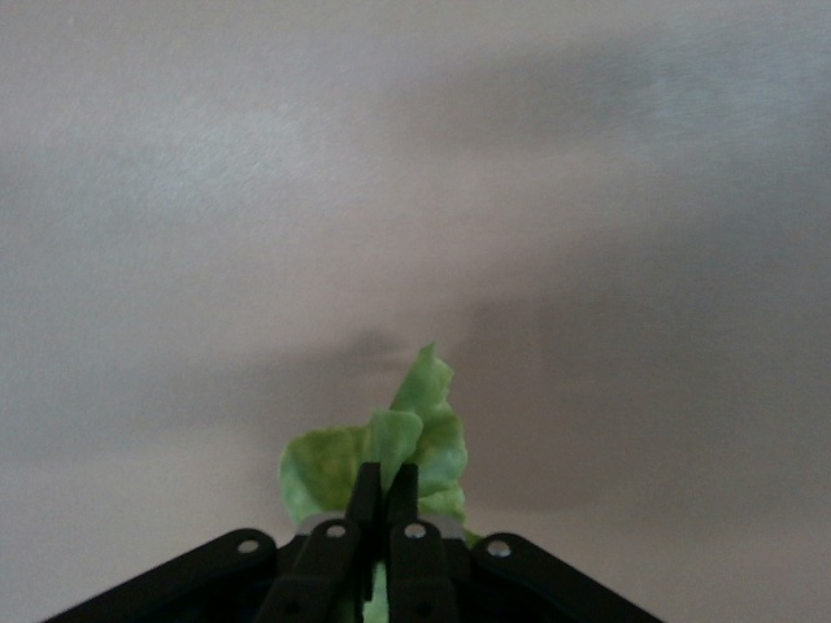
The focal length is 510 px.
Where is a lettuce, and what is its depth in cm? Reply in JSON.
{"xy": [420, 431], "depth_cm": 16.5}
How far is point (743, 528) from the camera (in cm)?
27.1
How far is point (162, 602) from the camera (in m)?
0.093
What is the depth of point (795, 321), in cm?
23.1
